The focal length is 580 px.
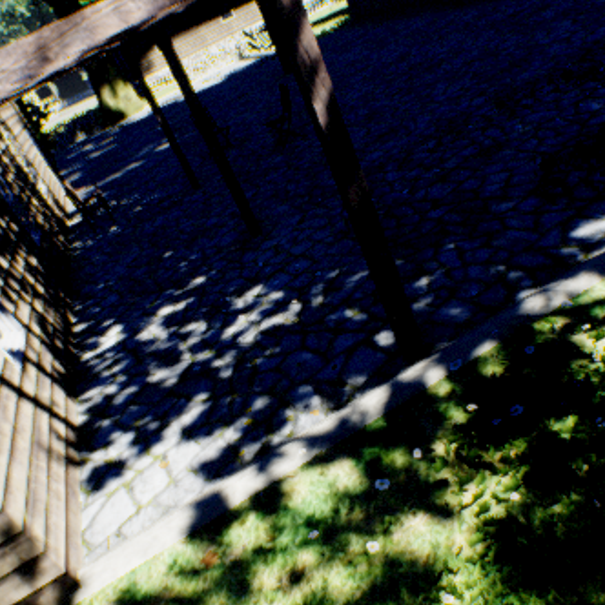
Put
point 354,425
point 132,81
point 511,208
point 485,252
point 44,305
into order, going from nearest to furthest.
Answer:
point 354,425 → point 485,252 → point 511,208 → point 44,305 → point 132,81

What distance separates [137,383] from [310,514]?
10.9 ft

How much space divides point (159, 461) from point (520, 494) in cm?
313

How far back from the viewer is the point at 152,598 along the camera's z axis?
383cm

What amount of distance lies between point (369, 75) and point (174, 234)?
8.29 metres

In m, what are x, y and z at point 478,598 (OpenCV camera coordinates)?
(0.93, 1.58, 2.96)

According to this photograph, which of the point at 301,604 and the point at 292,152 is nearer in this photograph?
the point at 301,604

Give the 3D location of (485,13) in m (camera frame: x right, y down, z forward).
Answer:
(5.14, -8.01, 17.05)

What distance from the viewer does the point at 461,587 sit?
3.03 meters

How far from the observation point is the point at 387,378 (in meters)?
4.86

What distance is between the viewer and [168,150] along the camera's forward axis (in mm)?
19429

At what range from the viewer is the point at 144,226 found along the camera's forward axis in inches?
487

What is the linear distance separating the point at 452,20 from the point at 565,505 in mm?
18016

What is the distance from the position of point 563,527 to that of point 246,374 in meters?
3.40

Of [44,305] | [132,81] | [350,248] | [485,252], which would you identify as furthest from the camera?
[132,81]

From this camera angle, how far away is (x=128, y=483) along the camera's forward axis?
504 centimetres

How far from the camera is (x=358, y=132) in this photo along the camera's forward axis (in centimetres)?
1189

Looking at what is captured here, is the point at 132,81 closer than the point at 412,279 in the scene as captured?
No

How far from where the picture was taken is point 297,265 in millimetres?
7475

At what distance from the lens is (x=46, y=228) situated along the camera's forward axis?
1184cm

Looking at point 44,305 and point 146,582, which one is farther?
point 44,305

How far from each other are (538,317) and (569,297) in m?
0.32

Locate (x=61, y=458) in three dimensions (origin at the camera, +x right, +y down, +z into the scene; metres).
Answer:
(-2.21, 1.44, 5.26)
